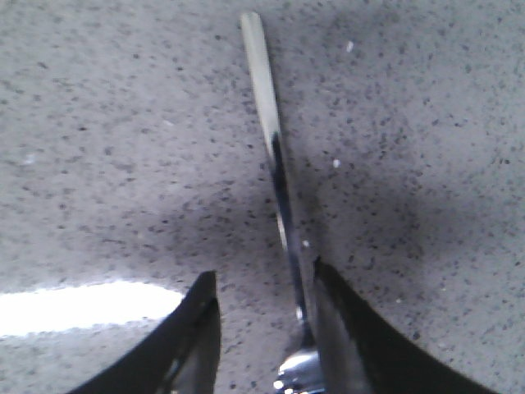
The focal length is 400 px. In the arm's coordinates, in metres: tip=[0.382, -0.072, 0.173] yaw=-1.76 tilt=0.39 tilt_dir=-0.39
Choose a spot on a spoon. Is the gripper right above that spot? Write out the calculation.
Spoon: pixel (299, 377)
Spot straight below the gripper: (257, 264)
Error right in the picture ≈ 0.017 m
Error up in the picture ≈ -0.050 m
Picture right, in the arm's axes = (cos(yaw), sin(yaw)) = (cos(-1.76), sin(-1.76)) = (-0.188, -0.982)
Picture up, in the arm's axes = (-sin(yaw), cos(yaw)) = (0.982, -0.188)
Move = error right · picture right + error up · picture up = 0.017 · (-0.188, -0.982) + (-0.050) · (0.982, -0.188) = (-0.052, -0.007) m
Goal = tip + move = (0.382, -0.072) + (-0.052, -0.007) = (0.330, -0.079) m
Length of the move = √((-0.052)² + (-0.007)²) = 0.052 m
Lined up (within 0.02 m)? 0.052 ≥ 0.02, so no
